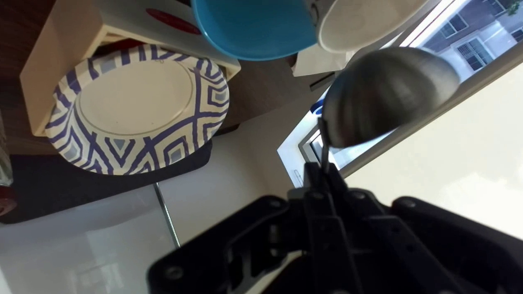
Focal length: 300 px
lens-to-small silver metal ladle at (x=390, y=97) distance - 12.7 cm.
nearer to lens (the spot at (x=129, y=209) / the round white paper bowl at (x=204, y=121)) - The round white paper bowl at (x=204, y=121).
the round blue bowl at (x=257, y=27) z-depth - 27.9 cm.
